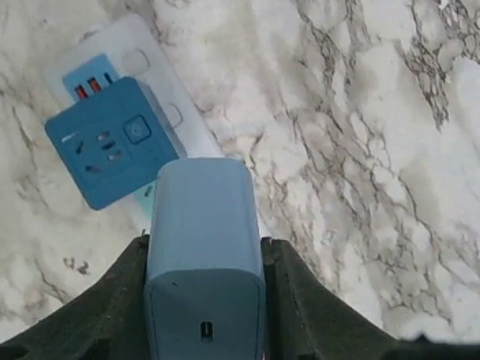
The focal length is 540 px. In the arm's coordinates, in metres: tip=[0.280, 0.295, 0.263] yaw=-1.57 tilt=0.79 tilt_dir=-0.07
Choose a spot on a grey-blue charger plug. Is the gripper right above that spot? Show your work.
Grey-blue charger plug: at (205, 272)
Spot straight below the gripper: (220, 249)
Gap right in the image ≈ -0.004 m
Gap up in the image ≈ 0.002 m
Image right, in the arm's axes = (cos(yaw), sin(yaw)) = (cos(-1.57), sin(-1.57)) = (0.001, -1.000)
Image up, in the arm's axes = (-sin(yaw), cos(yaw)) = (1.000, 0.001)
Move = gap right × image right + gap up × image up = -0.004 × (0.001, -1.000) + 0.002 × (1.000, 0.001) = (0.002, 0.004) m
Goal = tip + move = (0.280, 0.295) + (0.002, 0.004) = (0.282, 0.299) m
Distance to move = √(0.002² + 0.004²) = 0.004 m
Lined up (within 0.02 m)? 0.004 < 0.02, so yes
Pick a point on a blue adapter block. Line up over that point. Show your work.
Blue adapter block: at (111, 141)
Spot straight below the gripper: (220, 249)
Gap right in the image ≈ -0.056 m
Gap up in the image ≈ 0.030 m
Image right, in the arm's axes = (cos(yaw), sin(yaw)) = (cos(-1.57), sin(-1.57)) = (0.001, -1.000)
Image up, in the arm's axes = (-sin(yaw), cos(yaw)) = (1.000, 0.001)
Move = gap right × image right + gap up × image up = -0.056 × (0.001, -1.000) + 0.030 × (1.000, 0.001) = (0.030, 0.056) m
Goal = tip + move = (0.280, 0.295) + (0.030, 0.056) = (0.310, 0.351) m
Distance to move = √(0.030² + 0.056²) = 0.064 m
Already lined up (within 0.02 m)? 0.064 ≥ 0.02, so no
